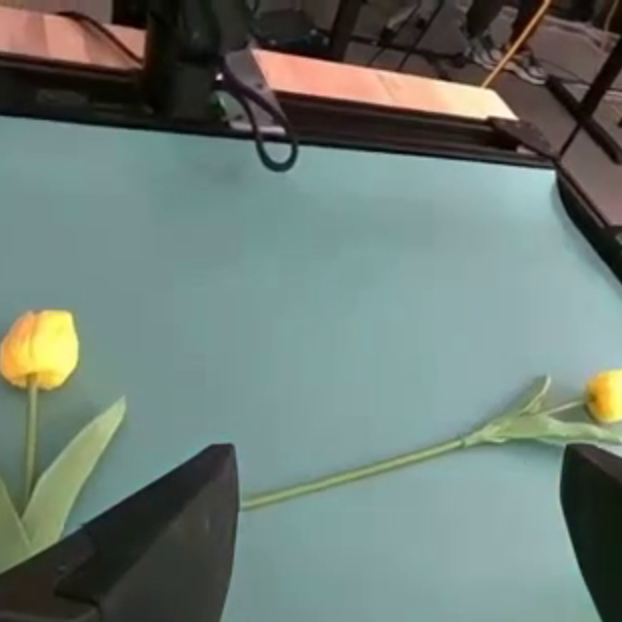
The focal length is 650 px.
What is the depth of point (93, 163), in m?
0.446
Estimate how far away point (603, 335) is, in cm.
51.9
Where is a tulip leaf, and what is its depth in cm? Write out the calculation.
Position in the image: (59, 487)
Endpoints: (32, 539), (99, 414)
Size in pixels = √((99 - 32)² + (539 - 414)²) = 142 px
Physical size ≈ 6.1 cm
Depth = focal length · physical size / size in pixels = 650 · 6.1 / 142 = 27.9 cm
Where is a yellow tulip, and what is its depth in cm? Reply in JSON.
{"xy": [619, 389], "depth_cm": 43.6}
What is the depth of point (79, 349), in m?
0.347
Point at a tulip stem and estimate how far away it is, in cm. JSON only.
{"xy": [33, 383], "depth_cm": 30.1}
